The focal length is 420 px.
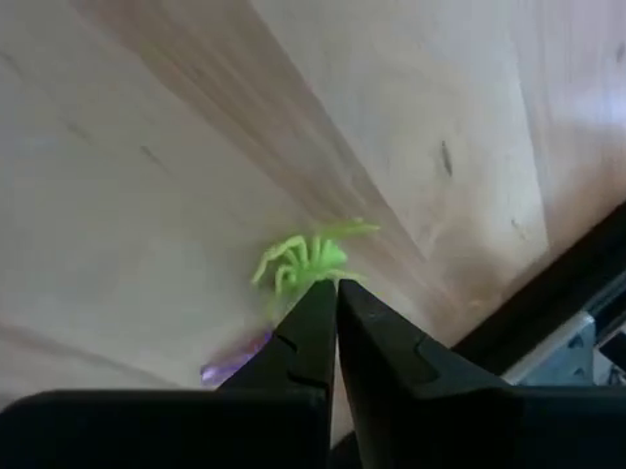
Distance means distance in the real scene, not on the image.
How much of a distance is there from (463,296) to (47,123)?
141 mm

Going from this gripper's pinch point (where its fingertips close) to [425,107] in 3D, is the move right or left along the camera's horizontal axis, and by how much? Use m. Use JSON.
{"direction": "right", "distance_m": 0.017}

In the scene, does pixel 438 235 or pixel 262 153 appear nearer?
pixel 262 153

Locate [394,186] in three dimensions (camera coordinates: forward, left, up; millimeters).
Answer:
(107, -20, 12)

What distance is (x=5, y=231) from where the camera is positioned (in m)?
0.069

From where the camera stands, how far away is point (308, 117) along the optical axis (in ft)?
0.273

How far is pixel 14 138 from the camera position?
6.2cm

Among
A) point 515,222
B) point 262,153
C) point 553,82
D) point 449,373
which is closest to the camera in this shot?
point 449,373

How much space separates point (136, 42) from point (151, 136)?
0.015 metres

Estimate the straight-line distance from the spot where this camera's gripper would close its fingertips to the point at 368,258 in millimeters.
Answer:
16

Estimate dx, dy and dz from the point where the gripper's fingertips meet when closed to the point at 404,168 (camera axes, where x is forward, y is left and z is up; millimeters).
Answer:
(-5, -14, 34)

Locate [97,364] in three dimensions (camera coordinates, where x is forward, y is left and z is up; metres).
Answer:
(0.094, 0.049, -0.029)

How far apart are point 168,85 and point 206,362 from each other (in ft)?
0.240

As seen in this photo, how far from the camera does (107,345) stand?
9.3 centimetres

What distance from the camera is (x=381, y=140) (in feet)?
0.314

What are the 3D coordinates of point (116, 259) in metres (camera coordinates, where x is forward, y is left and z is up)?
(0.081, 0.038, -0.005)

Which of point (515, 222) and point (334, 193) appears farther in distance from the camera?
point (515, 222)

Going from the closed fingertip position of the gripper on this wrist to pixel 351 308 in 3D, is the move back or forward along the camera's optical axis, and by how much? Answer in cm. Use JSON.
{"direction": "back", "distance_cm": 2.2}

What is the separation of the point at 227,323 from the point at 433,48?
79 millimetres

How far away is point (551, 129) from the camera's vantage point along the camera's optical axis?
123 millimetres

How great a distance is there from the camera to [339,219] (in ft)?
0.340

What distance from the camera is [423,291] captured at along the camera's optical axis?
142 millimetres

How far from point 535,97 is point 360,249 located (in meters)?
0.061

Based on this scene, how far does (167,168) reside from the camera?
7.6 centimetres

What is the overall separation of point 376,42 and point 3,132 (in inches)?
2.55

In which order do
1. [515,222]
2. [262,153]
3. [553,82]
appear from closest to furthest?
[262,153]
[553,82]
[515,222]

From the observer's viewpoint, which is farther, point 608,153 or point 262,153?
point 608,153
